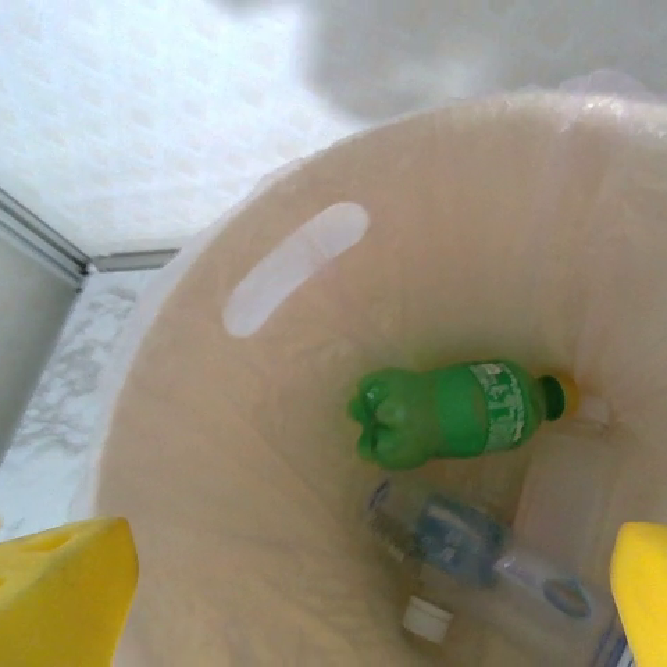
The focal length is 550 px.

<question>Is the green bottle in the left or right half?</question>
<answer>right</answer>
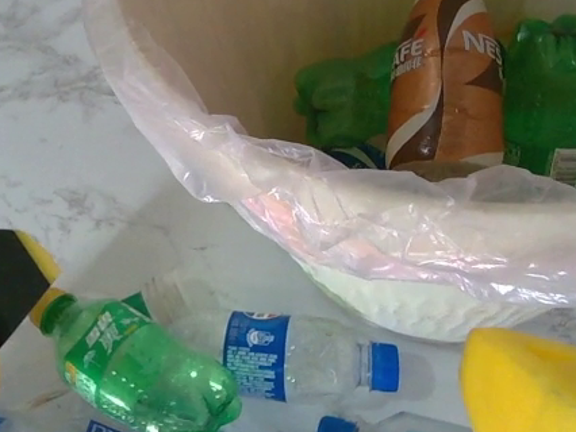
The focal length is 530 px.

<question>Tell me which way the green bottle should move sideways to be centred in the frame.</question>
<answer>right</answer>
